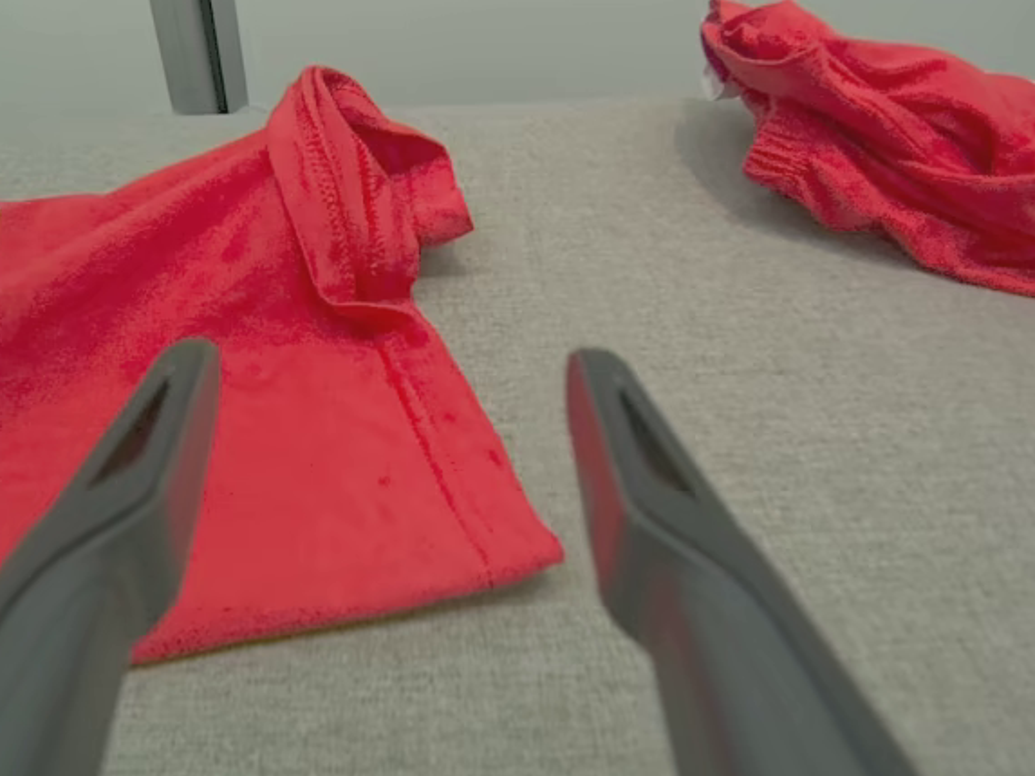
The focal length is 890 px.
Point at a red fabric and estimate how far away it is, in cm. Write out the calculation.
Location: (923, 148)
Edges: (911, 255), (974, 67)
Span in pixels = sqrt((974 - 911)^2 + (255 - 67)^2) = 198 px
Real span: about 6.5 cm
Depth = focal length * real span / span in pixels = 890 * 6.5 / 198 = 29.2 cm
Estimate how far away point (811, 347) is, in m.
0.260
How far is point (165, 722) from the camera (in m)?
0.172
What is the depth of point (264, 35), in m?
0.702
